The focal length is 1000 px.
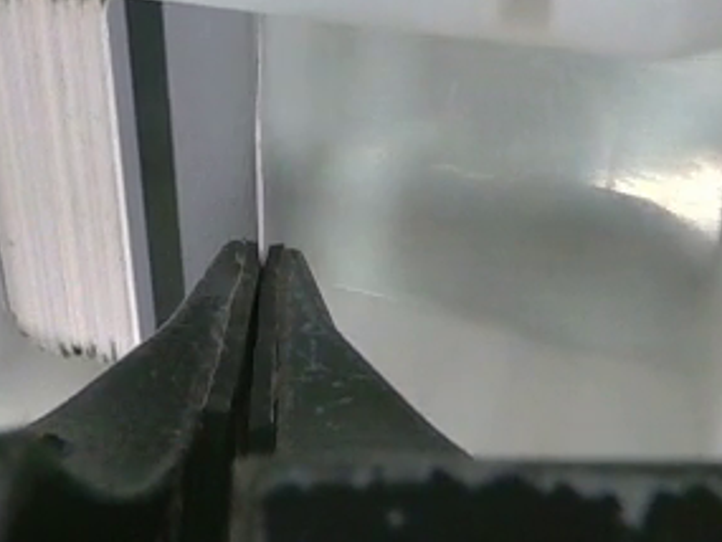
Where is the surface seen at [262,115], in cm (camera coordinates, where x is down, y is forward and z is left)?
(-3.7, 23.5, 2.4)

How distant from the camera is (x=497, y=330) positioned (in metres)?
0.243

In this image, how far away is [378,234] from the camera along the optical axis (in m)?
0.242

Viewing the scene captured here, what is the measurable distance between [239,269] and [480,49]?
3.95 inches

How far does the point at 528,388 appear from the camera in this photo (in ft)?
0.773

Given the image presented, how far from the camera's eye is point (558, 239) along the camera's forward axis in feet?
0.738

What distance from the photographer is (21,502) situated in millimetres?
37

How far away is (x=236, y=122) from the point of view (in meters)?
0.222

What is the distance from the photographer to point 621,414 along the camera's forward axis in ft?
0.745

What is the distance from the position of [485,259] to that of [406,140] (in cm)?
3.4

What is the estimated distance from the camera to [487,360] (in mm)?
241

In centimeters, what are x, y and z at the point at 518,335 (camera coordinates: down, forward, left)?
(1.5, 24.2, -3.7)

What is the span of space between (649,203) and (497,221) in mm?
34

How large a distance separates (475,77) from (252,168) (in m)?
0.060

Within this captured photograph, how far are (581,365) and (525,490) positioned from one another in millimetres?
207

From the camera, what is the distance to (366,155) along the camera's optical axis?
231 millimetres

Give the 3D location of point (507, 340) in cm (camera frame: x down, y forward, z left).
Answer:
(1.6, 24.3, -3.5)
